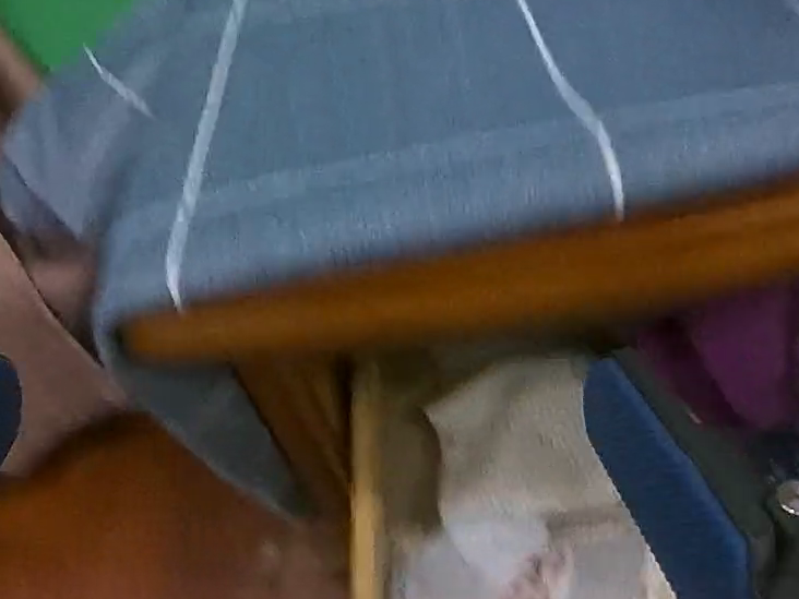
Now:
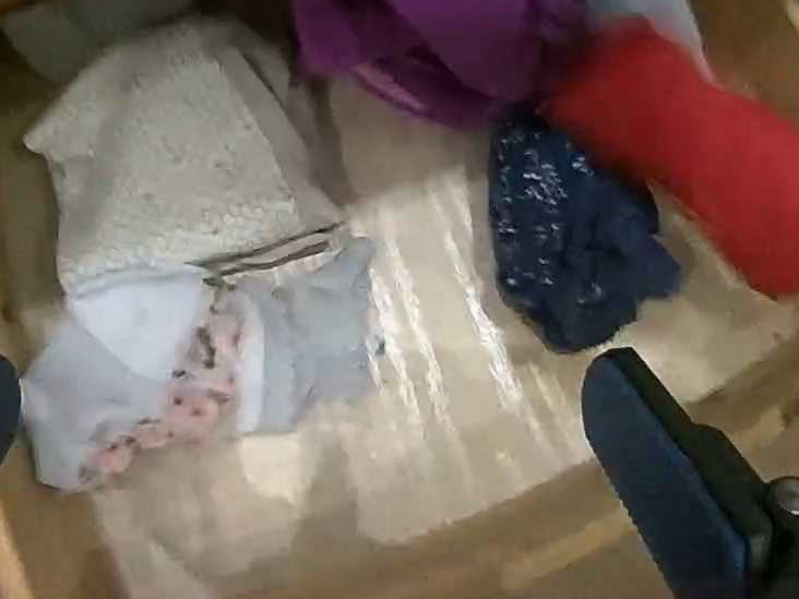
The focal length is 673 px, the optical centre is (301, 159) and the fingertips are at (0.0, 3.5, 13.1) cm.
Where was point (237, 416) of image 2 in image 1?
out of view
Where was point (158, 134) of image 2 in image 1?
[532, 426]
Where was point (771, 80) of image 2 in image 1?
out of view
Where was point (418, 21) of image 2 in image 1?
[714, 369]
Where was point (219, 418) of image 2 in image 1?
out of view
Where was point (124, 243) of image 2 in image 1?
[493, 493]
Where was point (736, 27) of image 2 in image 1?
out of view
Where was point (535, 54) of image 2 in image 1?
[788, 397]
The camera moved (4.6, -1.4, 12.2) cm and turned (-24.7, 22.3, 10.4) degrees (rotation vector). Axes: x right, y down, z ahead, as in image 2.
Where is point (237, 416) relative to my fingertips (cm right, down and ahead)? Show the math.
In image 1: out of view, so can't triangulate
Depth by eye ≈ 23.6 cm
Right of the camera ≈ -2.4 cm
Down from the camera ≈ 9.5 cm
Offset = (right, down, depth) − fingertips = (-2.4, 9.5, 23.6) − (0.0, 3.5, 13.1) = (-2.4, 6.0, 10.5) cm
Would the fingertips close on that exact spot? no
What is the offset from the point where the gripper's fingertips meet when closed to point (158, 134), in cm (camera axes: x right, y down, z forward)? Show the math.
In image 1: (532, 426)
Lens distortion: too large to triangulate
Depth by eye ≈ 23.4 cm
Right of the camera = (x − centre x) × depth / focal length = (158 − 301) × 23.4 / 673 = -5.0 cm
Down from the camera = (y − centre y) × depth / focal length = (134 − 159) × 23.4 / 673 = -0.9 cm
Offset = (right, down, depth) − fingertips = (-5.0, -0.9, 23.4) − (0.0, 3.5, 13.1) = (-5.0, -4.4, 10.3) cm
Would the fingertips close on that exact spot? no
